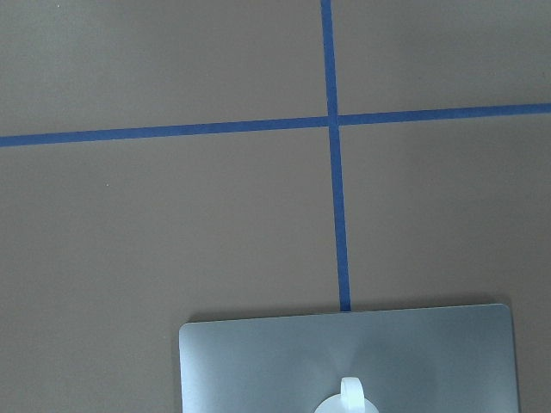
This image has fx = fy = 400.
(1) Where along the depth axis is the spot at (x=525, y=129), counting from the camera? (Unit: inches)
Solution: Somewhere near 15.2 in.
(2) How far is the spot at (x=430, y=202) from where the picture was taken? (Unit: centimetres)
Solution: About 38.4 cm from the camera.
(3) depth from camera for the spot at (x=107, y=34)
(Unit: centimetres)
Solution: It's about 39.8 cm away.
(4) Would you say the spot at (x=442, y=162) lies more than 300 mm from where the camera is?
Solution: yes
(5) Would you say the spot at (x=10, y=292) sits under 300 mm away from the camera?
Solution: no
